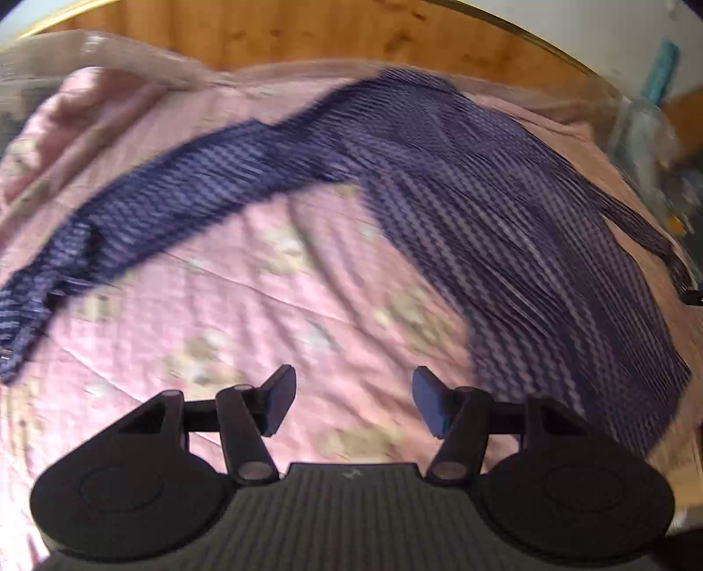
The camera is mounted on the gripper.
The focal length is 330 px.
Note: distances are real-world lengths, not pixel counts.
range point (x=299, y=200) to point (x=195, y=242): 112 millimeters
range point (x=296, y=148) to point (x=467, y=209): 217 millimeters
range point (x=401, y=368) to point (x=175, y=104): 509 millimeters
